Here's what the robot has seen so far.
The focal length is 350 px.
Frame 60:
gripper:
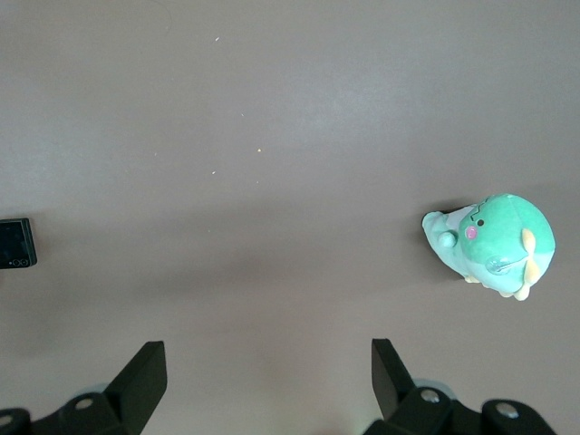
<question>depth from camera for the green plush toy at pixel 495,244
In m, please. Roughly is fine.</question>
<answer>0.42 m.</answer>
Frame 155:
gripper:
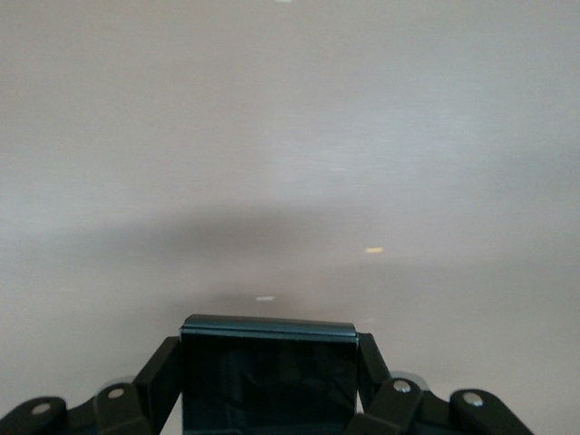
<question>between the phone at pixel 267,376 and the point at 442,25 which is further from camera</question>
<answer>The point at 442,25 is deeper.</answer>
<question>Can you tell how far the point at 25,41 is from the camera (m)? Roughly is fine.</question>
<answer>Approximately 0.23 m.</answer>
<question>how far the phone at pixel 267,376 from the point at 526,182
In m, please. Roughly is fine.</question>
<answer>Close to 0.21 m.</answer>
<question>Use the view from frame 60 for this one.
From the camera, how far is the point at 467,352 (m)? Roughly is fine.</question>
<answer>0.63 m.</answer>
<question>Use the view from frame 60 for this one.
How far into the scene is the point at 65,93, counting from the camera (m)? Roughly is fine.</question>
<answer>About 0.55 m from the camera.</answer>
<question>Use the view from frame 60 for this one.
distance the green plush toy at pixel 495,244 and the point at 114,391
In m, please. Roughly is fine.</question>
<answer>It's about 0.44 m.</answer>
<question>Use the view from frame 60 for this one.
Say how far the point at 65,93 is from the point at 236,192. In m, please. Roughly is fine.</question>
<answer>About 0.31 m, straight-line.</answer>
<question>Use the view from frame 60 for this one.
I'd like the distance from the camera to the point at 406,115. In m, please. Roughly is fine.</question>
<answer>Close to 0.55 m.</answer>
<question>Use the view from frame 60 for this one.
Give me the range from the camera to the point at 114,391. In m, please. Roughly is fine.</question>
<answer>0.11 m or so.</answer>
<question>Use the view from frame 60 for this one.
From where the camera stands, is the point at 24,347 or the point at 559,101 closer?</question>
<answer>The point at 559,101 is nearer.</answer>
